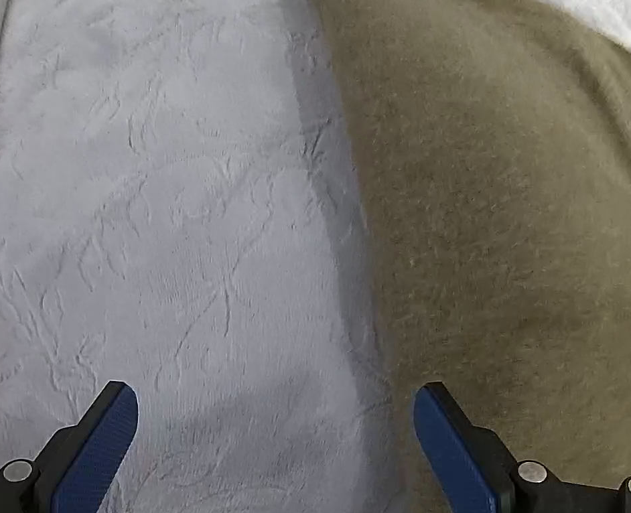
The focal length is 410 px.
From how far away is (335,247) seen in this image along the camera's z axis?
7.24 inches

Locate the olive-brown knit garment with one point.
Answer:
(504, 232)

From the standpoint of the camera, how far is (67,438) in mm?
76

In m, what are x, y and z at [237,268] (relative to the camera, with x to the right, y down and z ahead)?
(-0.033, 0.005, 0.175)

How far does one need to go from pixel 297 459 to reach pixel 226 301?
7.3 centimetres

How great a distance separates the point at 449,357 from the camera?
0.471 feet

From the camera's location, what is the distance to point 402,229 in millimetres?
160

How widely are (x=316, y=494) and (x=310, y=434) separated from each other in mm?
27

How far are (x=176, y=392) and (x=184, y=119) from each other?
13.1 cm

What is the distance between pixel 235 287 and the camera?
0.568 ft

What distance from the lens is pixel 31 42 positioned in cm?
19.9

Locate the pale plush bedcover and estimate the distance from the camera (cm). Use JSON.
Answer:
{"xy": [164, 232], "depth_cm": 17.6}

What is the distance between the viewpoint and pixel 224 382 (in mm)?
162

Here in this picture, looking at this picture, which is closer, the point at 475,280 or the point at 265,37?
the point at 475,280

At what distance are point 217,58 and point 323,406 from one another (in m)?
0.186

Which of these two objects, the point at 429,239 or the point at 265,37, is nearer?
the point at 429,239

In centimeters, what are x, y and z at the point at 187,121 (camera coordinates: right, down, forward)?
(-6.3, -6.8, 19.3)

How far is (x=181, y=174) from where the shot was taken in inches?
7.28
